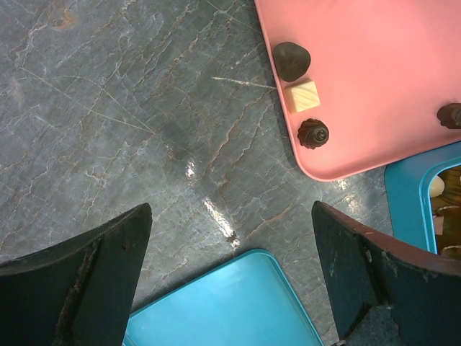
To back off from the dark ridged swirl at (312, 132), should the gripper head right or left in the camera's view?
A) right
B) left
B) left

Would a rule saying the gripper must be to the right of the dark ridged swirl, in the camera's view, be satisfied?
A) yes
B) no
B) no

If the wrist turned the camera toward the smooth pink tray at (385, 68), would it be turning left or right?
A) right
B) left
A) right

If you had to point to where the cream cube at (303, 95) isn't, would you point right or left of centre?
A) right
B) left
B) left

